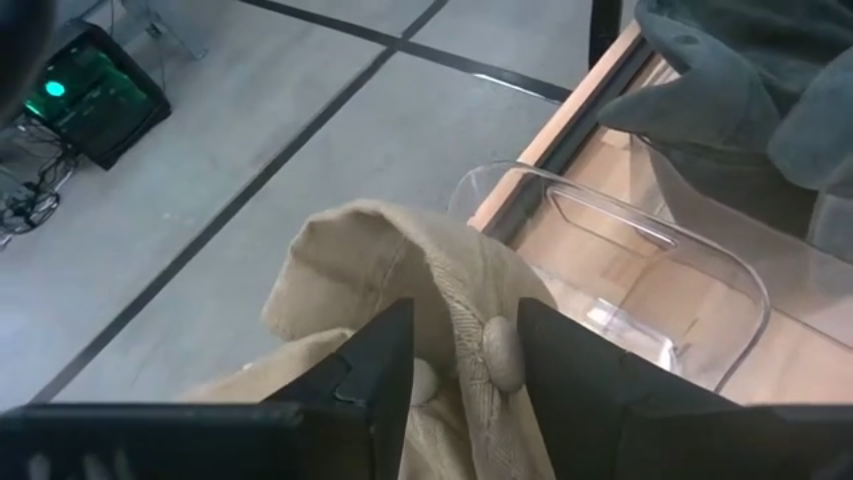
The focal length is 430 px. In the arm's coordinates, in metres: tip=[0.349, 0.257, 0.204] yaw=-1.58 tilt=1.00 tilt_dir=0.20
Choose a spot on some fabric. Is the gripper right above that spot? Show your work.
Fabric: pixel (348, 284)
Going straight down, the gripper lands at: (469, 319)
Offset right in the picture: about -0.053 m
Offset up in the picture: about 0.036 m
Picture right, in the arm's axes = (cos(yaw), sin(yaw)) = (cos(-1.58), sin(-1.58)) = (-0.009, -1.000)
Picture up, in the arm's axes = (-sin(yaw), cos(yaw)) = (1.000, -0.009)
Move = offset right * picture right + offset up * picture up = -0.053 * (-0.009, -1.000) + 0.036 * (1.000, -0.009) = (0.036, 0.053) m
New position = tip + move = (0.349, 0.257) + (0.036, 0.053) = (0.385, 0.310) m
Distance to move = sqrt(0.036^2 + 0.053^2) = 0.064 m
Lined up (within 0.02 m)? 0.064 >= 0.02, so no
